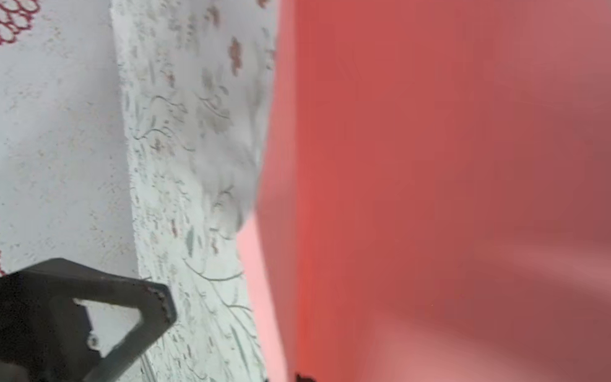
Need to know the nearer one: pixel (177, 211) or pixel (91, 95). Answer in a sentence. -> Looking at pixel (177, 211) and pixel (91, 95), the camera sits closer to pixel (177, 211).
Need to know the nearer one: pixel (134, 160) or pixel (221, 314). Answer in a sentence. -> Looking at pixel (134, 160) and pixel (221, 314), the camera sits closer to pixel (221, 314).
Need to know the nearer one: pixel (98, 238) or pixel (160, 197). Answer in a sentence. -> Looking at pixel (98, 238) and pixel (160, 197), the camera sits closer to pixel (160, 197).
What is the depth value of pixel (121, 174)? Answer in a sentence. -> Measured from the camera, pixel (121, 174) is 624 millimeters away.
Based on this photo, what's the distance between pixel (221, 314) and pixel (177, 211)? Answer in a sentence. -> Going straight from pixel (221, 314) to pixel (177, 211) covers 106 millimeters.
